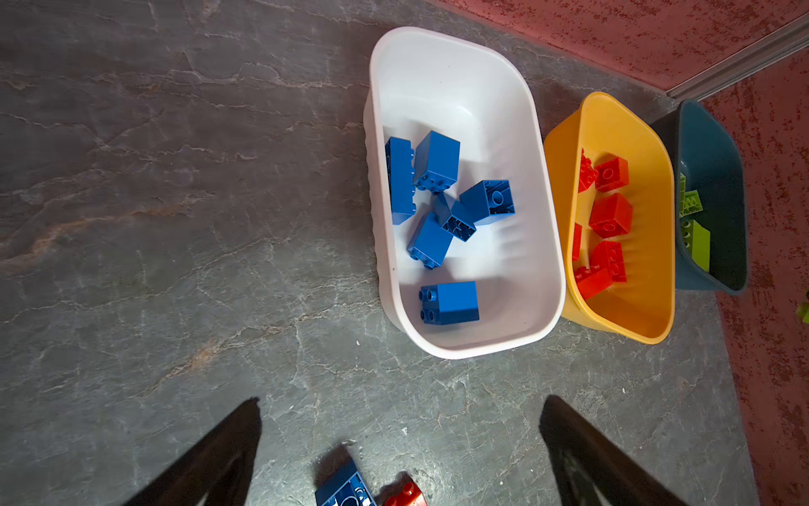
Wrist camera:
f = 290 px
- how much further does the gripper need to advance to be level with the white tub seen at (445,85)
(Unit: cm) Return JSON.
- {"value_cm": 26.5}
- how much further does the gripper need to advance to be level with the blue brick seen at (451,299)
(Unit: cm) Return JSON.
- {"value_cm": 13.4}
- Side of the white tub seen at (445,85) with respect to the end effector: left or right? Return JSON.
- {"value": "right"}
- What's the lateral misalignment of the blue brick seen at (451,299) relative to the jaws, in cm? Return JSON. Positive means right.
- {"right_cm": 4.4}
